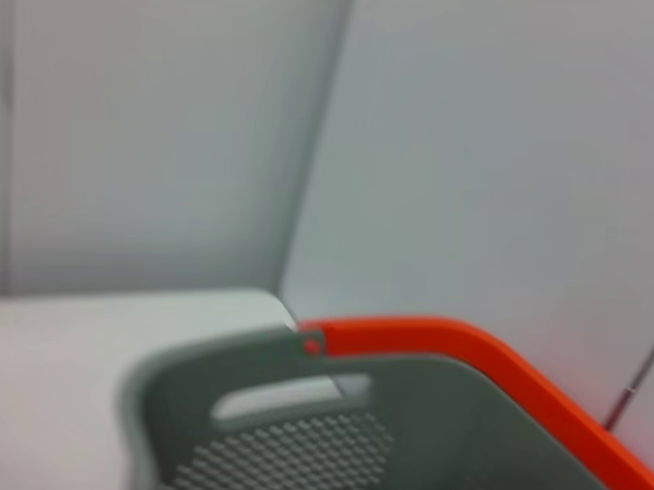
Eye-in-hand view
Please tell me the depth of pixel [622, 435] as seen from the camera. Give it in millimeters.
413 mm

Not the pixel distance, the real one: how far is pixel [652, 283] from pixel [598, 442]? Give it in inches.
3.8 in

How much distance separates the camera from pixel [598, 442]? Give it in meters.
0.391 m

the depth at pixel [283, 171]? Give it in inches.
28.7 in

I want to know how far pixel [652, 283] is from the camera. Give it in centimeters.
39.5 cm

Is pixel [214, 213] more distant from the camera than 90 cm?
No

